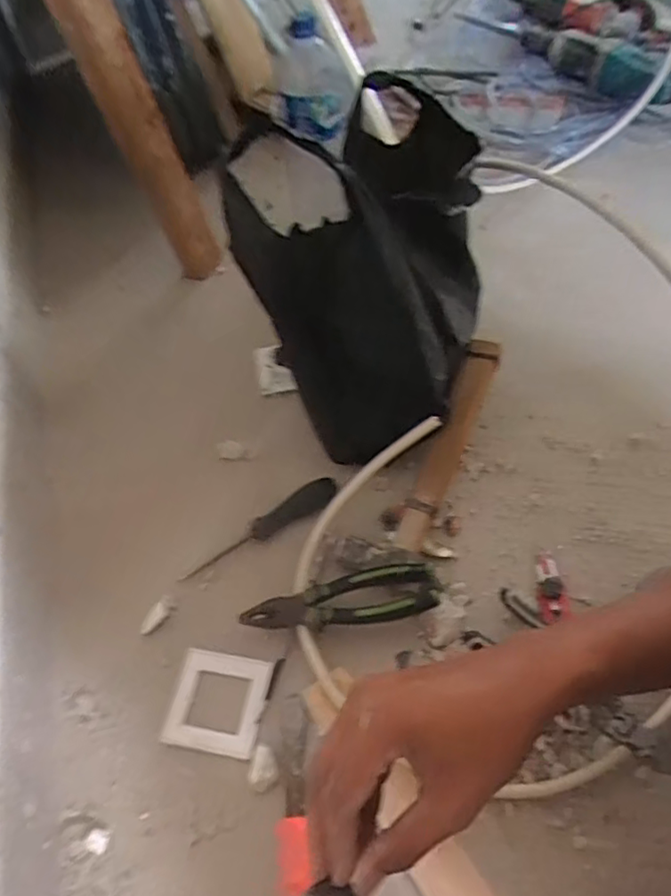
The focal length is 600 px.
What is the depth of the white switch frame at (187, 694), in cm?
57.5
